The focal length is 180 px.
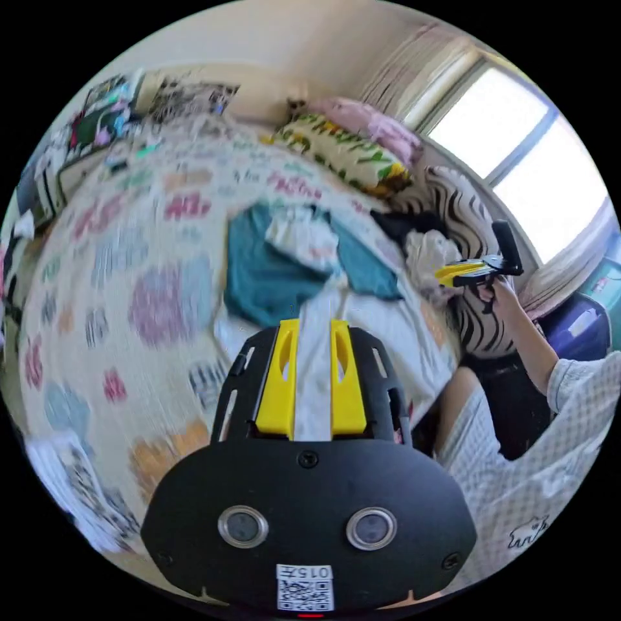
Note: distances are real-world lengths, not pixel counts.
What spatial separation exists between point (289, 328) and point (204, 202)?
1.527 feet

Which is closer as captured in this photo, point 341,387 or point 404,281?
point 341,387

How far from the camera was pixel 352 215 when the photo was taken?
0.600 metres

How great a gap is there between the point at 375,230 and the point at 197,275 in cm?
61.1

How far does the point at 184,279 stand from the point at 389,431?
0.339 meters

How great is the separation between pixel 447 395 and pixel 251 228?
70.7cm

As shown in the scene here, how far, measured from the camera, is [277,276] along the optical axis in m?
0.335

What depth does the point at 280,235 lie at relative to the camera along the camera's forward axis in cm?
39.1

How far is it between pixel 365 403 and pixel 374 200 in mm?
1055

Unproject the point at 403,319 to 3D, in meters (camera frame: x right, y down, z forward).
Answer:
(0.242, 0.007, 0.443)

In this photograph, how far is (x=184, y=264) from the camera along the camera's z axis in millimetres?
273

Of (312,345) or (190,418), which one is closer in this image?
(190,418)

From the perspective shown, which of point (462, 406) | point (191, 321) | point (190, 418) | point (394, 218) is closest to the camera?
point (190, 418)

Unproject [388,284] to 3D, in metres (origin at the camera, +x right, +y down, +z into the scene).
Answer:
(0.211, -0.089, 0.472)

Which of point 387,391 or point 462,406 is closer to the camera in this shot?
point 387,391

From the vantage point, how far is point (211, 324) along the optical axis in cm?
25.2

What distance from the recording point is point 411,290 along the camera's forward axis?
0.533 metres

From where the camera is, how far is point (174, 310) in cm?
23.5

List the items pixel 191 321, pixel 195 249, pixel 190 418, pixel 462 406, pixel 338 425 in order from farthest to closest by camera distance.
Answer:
pixel 462 406
pixel 195 249
pixel 191 321
pixel 190 418
pixel 338 425

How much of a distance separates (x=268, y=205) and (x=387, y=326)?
43.7cm

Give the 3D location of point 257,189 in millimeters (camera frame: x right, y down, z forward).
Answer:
(-166, -383, 454)

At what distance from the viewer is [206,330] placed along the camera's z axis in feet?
0.801

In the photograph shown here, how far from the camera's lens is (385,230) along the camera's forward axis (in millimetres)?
642
